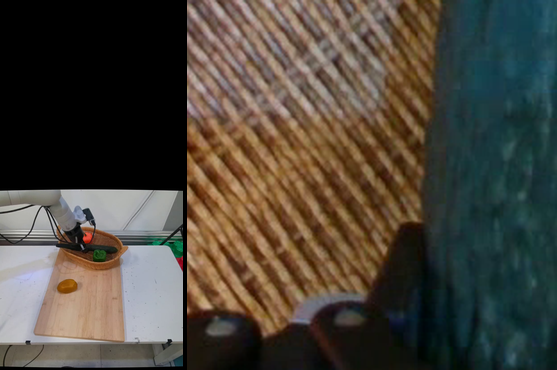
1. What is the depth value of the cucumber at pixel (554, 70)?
150 mm
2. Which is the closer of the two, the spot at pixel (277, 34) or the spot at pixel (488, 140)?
the spot at pixel (488, 140)
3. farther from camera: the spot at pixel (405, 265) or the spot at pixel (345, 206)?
the spot at pixel (345, 206)
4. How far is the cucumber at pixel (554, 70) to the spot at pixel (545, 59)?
2 mm
